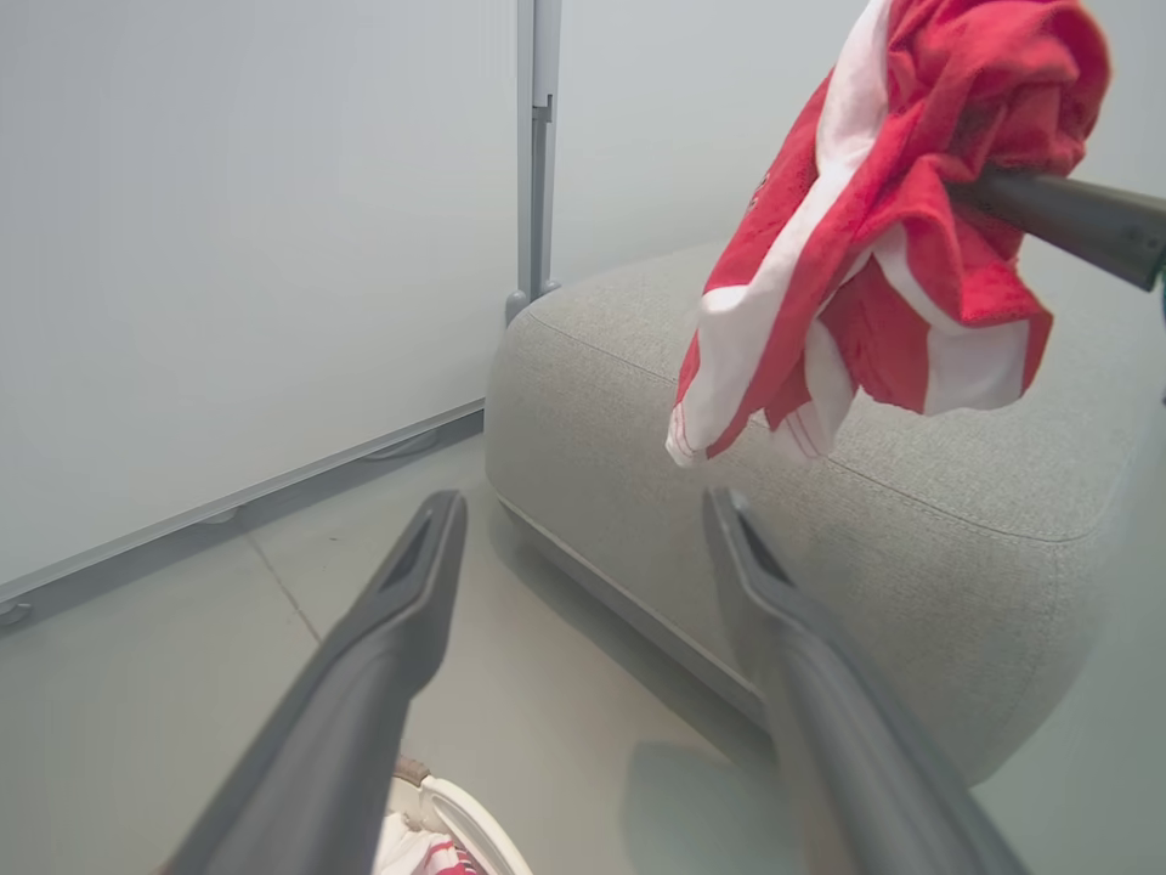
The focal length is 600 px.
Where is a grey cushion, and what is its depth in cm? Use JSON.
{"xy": [943, 530], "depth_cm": 35.7}
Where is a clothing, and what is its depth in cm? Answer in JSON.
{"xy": [867, 295], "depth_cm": 20.5}
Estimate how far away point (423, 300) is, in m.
0.817
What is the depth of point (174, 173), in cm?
54.0
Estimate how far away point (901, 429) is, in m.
0.400
